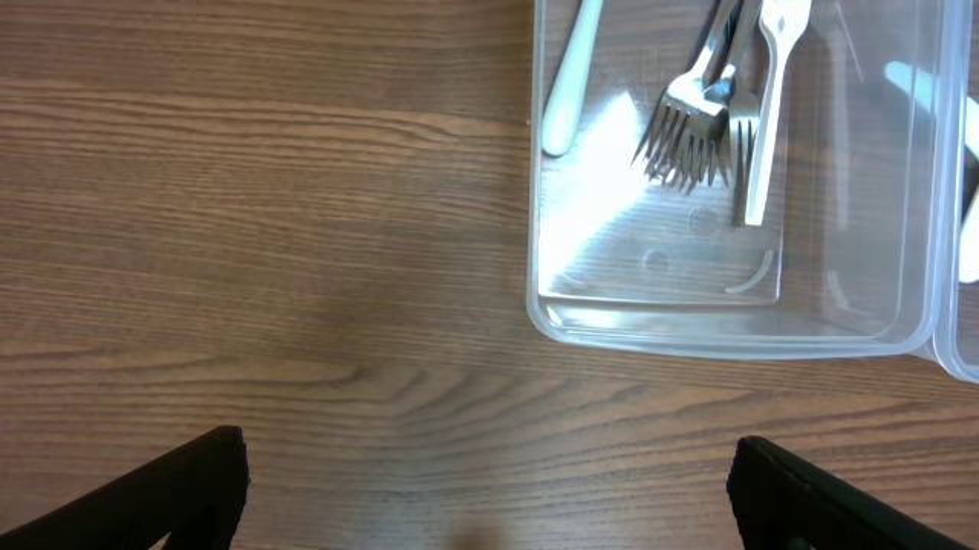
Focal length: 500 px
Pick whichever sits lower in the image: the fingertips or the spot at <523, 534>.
the spot at <523, 534>
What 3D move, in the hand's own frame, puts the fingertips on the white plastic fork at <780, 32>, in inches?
7.0 in right, 2.9 in up, 10.5 in forward
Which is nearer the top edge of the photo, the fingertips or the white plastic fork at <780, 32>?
the white plastic fork at <780, 32>
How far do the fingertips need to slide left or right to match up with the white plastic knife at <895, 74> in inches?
10.1 in right
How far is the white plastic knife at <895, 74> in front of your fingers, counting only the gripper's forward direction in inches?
10.6 in
